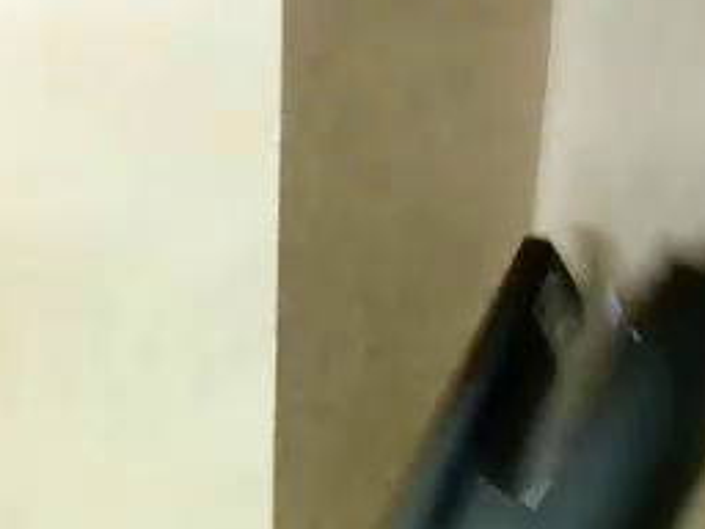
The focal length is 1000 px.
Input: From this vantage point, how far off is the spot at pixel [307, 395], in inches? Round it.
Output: 9 in or so.
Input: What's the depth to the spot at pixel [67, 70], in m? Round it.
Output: 0.25 m or so.
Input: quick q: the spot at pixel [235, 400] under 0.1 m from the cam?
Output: No.
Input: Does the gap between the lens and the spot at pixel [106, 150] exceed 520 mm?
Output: No.
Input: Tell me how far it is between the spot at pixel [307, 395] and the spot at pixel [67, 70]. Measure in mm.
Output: It comes to 103 mm.
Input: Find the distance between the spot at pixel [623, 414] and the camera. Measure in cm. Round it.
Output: Depth: 21 cm.
